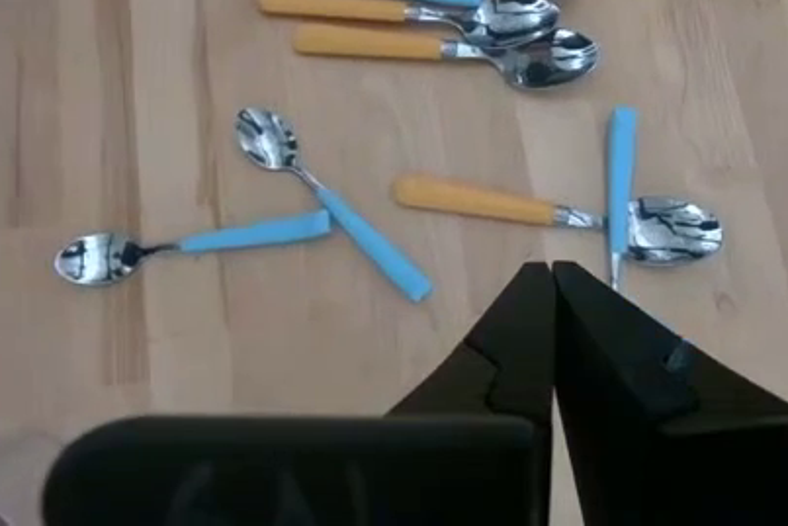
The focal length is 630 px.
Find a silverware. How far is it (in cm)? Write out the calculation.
Position in the image: (262, 131)
Opposite edges: (239, 112), (423, 296)
Apparent size = √((423 − 239)² + (296 − 112)²) = 260 px
True size ≈ 15.6 cm
Depth = focal length × true size / apparent size = 630 × 15.6 / 260 = 37.8 cm
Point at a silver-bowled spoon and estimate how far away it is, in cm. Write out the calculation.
Position in the image: (98, 261)
Opposite edges: (55, 263), (323, 236)
Apparent size = √((323 − 55)² + (263 − 236)²) = 269 px
True size ≈ 15.3 cm
Depth = focal length × true size / apparent size = 630 × 15.3 / 269 = 35.8 cm
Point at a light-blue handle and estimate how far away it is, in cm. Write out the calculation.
Position in the image: (390, 259)
Opposite edges: (318, 188), (425, 295)
Apparent size = √((425 − 318)² + (295 − 188)²) = 151 px
True size ≈ 9.0 cm
Depth = focal length × true size / apparent size = 630 × 9.0 / 151 = 37.5 cm
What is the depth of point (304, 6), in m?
0.402
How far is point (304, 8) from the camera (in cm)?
40.2
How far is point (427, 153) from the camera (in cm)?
38.8
